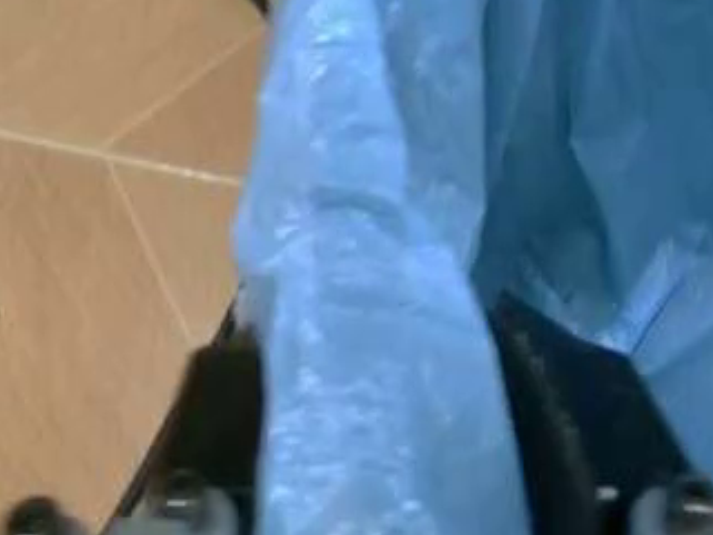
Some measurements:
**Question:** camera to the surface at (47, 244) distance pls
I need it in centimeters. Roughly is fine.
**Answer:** 36 cm

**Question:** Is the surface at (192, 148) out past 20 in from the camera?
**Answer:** No

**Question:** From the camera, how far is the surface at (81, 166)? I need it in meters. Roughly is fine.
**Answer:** 0.37 m

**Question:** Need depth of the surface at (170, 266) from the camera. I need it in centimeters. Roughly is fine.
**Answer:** 35 cm

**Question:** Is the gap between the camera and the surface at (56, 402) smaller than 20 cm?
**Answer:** No

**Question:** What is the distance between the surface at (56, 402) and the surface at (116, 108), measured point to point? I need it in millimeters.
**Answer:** 121 mm

